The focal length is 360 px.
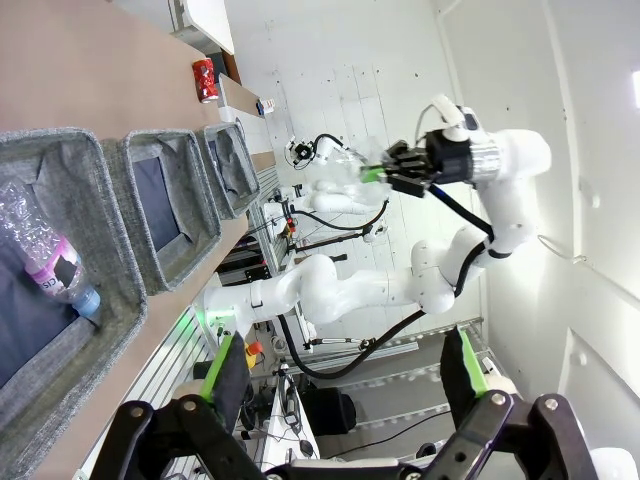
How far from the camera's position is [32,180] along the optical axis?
0.972 feet

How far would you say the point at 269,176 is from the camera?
263.6 cm

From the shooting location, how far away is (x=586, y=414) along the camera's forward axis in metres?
1.983

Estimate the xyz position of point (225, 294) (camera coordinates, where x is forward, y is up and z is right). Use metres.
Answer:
(1.021, -0.141, -0.284)

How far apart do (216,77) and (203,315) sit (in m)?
1.480

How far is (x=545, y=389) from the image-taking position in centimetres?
257.8

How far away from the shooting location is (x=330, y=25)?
3.192 meters

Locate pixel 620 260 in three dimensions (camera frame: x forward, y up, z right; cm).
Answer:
(161.0, -8.5, 173.4)

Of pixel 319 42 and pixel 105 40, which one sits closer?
pixel 105 40

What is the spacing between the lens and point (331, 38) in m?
3.243

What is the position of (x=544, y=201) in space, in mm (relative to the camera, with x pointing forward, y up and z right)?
(2345, 331, 1646)

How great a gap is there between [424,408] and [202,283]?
306.5 cm

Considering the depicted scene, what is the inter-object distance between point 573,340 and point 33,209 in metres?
2.953

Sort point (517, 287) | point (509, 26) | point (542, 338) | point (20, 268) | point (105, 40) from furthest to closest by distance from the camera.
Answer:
point (517, 287)
point (542, 338)
point (509, 26)
point (105, 40)
point (20, 268)

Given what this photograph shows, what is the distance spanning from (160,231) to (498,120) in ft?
9.804

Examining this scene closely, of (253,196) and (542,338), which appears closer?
(253,196)

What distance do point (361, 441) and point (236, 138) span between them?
295.1 cm

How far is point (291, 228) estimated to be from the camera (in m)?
2.473

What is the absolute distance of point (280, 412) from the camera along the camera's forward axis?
3.669 feet

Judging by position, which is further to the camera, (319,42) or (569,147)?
(319,42)

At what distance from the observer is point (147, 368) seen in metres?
0.665

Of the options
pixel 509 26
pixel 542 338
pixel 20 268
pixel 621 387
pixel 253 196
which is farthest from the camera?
pixel 542 338

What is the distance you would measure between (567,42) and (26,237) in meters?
2.539
